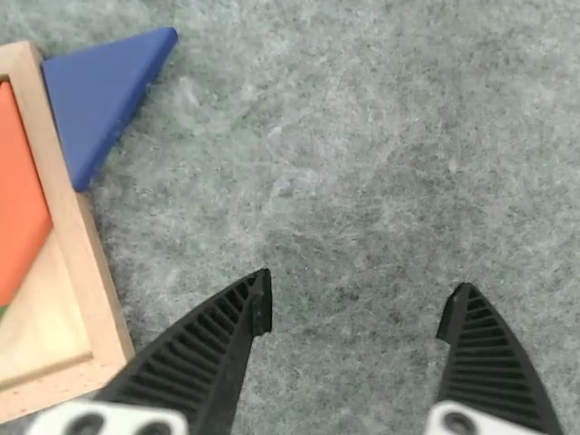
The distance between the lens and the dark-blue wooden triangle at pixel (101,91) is 14.9 centimeters.
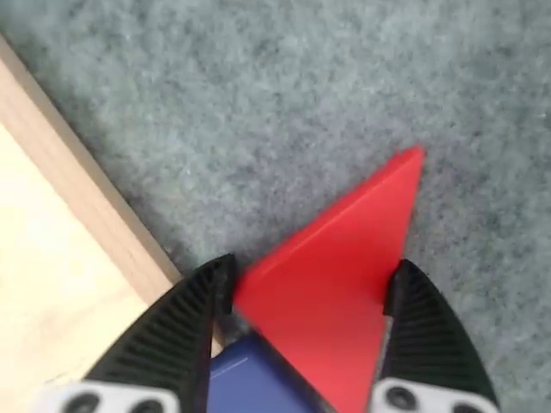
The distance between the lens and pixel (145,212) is 11.8 centimeters.
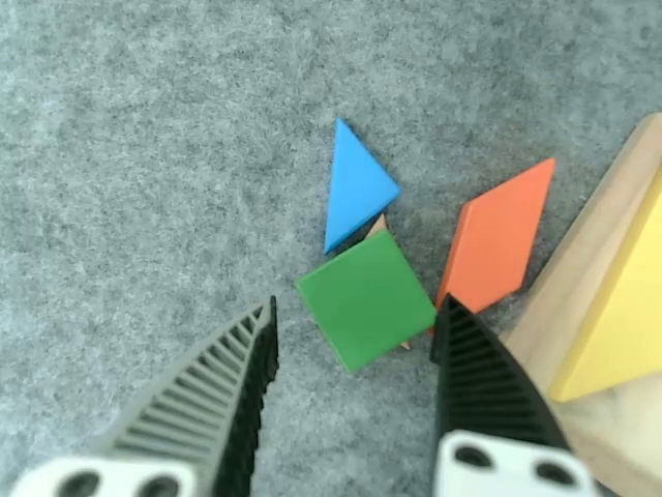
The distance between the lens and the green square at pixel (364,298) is 13.9 centimeters.
